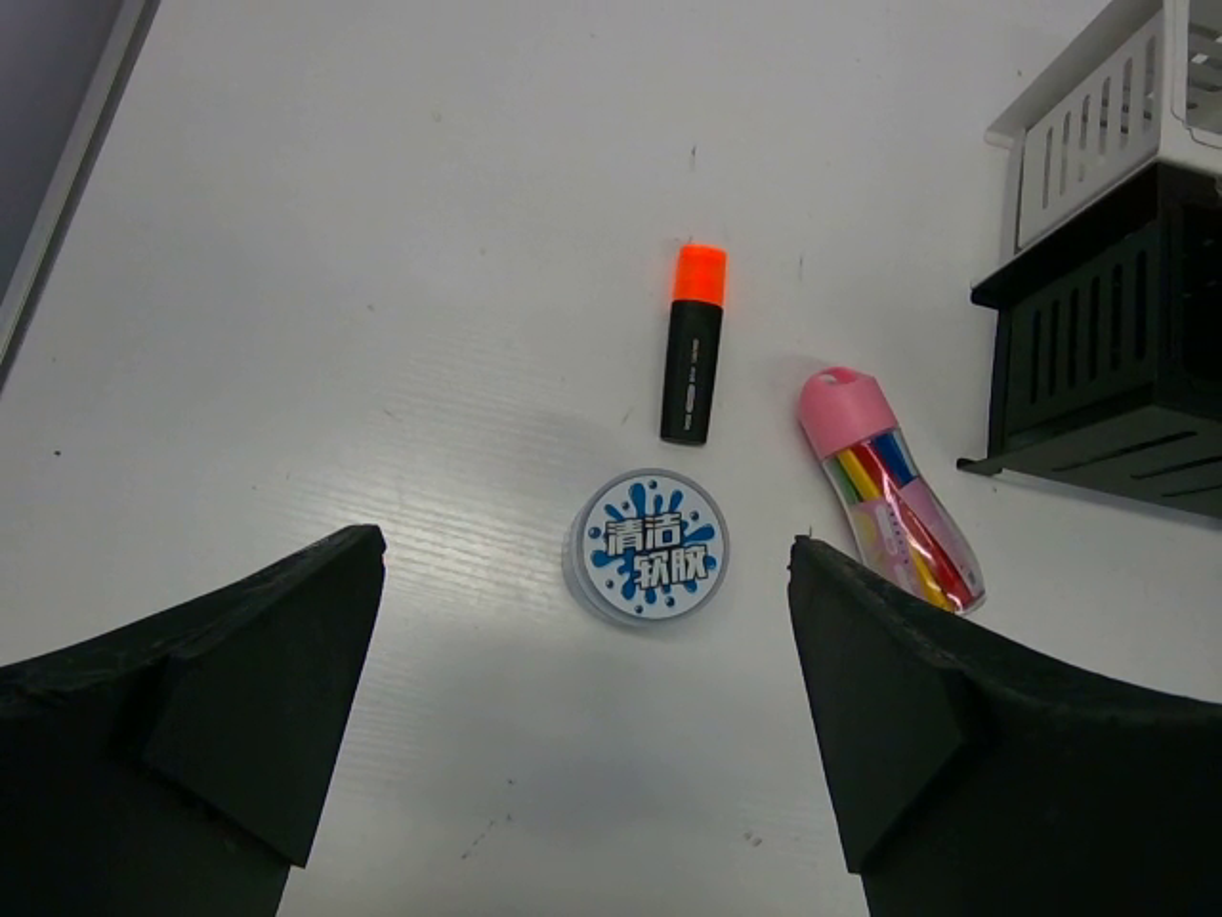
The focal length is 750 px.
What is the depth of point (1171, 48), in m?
0.315
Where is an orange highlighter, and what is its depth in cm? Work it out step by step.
Location: (694, 339)
Endpoints: (684, 444), (702, 244)
Size in the image = sqrt((702 - 684)^2 + (444 - 244)^2) = 201 px
Actual size: about 10.6 cm
Distance = focal length * actual size / size in the image = 750 * 10.6 / 201 = 39.6 cm
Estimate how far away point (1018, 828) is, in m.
0.064
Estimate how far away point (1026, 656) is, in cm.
8.6
